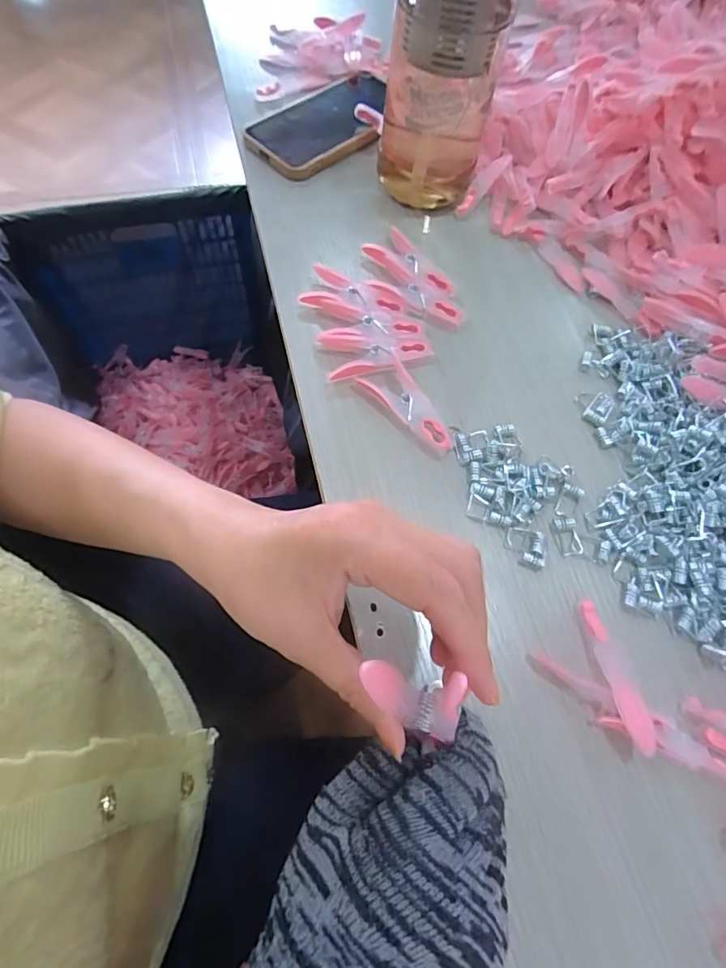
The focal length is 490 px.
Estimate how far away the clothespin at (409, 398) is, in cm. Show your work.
Opposite edges: (391, 361), (451, 441)
True size ~ 6.7 cm
Apparent size = sqrt((451 - 391)**2 + (441 - 361)**2) = 100 px
Distance from the camera = focal length * true size / apparent size = 490 * 6.7 / 100 = 32.8 cm
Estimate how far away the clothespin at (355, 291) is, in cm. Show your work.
Opposite edges: (315, 278), (407, 303)
True size ~ 7.0 cm
Apparent size = sqrt((407 - 315)**2 + (303 - 278)**2) = 95 px
Distance from the camera = focal length * true size / apparent size = 490 * 7.0 / 95 = 36.1 cm
